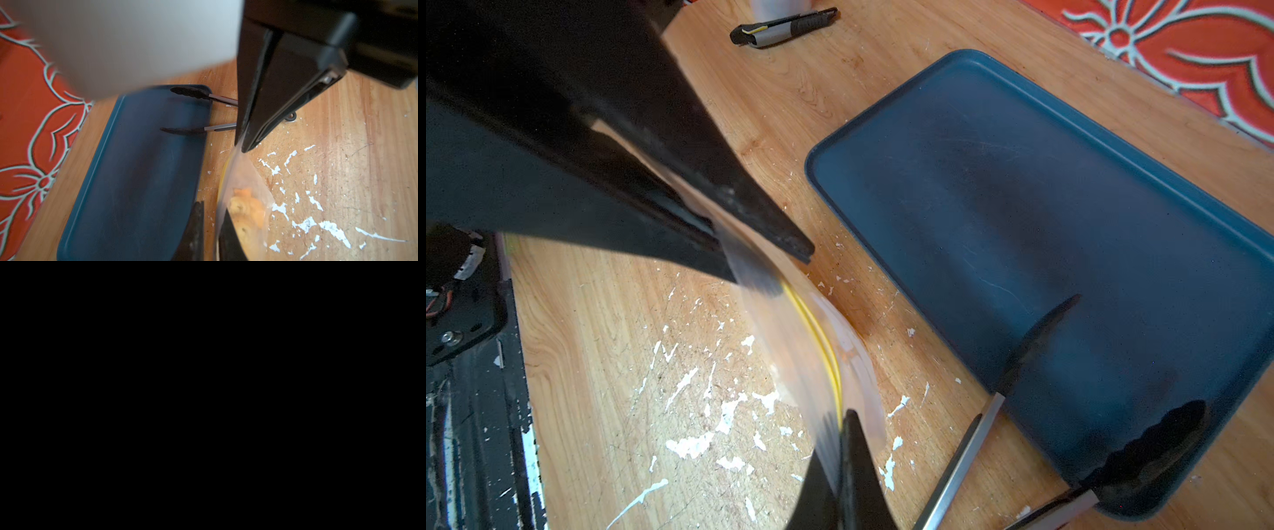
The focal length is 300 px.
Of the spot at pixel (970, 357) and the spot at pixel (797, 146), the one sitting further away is the spot at pixel (797, 146).
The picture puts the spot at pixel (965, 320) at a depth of 25 centimetres.
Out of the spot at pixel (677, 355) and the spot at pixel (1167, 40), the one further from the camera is the spot at pixel (1167, 40).
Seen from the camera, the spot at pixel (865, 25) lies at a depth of 43 centimetres.
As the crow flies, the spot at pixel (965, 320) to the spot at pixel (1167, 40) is 40 centimetres.
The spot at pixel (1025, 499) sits 21 centimetres from the camera.
